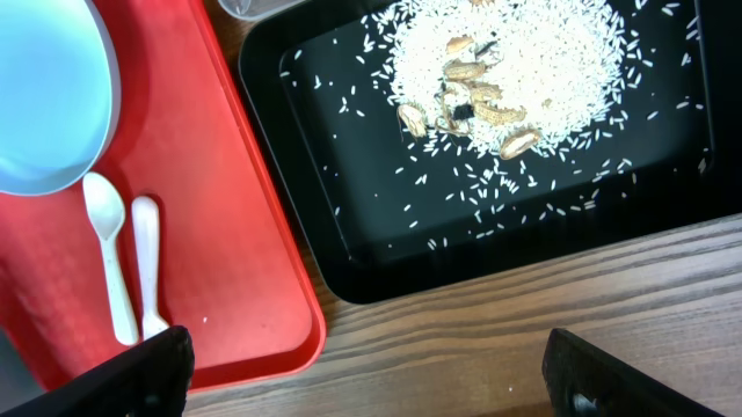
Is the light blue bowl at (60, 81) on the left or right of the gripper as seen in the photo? Left!
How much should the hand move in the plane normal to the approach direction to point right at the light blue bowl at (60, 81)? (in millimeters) Move the gripper 225 millimeters left and 42 millimeters up.
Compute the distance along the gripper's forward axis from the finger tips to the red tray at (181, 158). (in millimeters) 198 millimeters from the fingertips.
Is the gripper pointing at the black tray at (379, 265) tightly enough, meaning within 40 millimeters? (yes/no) No.
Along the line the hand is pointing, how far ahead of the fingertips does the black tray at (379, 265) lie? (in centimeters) Something like 16.7 centimeters.
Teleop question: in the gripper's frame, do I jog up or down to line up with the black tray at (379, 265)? In gripper coordinates, pointing straight at the black tray at (379, 265) requires the gripper to move down.
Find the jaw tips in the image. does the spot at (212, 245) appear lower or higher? The spot at (212, 245) is higher in the image.
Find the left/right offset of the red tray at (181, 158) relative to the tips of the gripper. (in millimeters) 141 millimeters left, roughly.
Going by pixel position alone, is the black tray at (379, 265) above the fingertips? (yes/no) Yes.
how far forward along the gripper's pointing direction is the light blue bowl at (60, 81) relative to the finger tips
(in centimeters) Estimated 21.2 centimeters.
